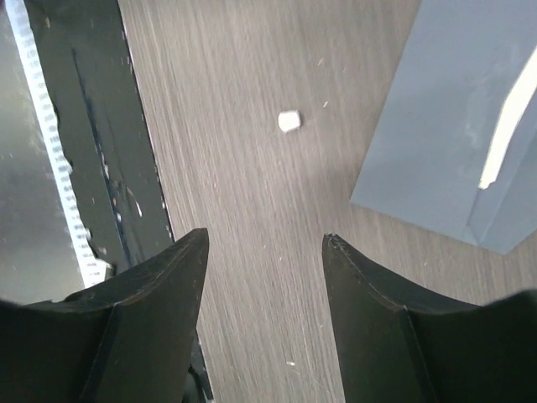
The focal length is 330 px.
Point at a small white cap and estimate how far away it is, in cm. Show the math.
Location: (289, 122)
Edge pixels: (278, 123), (299, 119)
Span in the image = √((299 - 278)² + (123 - 119)²) = 21 px
Real span ≈ 1.8 cm
Depth = focal length · real span / span in the image = 330 · 1.8 / 21 = 28.3 cm
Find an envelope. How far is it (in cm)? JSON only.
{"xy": [468, 49], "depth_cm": 24.2}
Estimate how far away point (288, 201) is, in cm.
29.9
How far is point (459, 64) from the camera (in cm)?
24.5
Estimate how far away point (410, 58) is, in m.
0.253
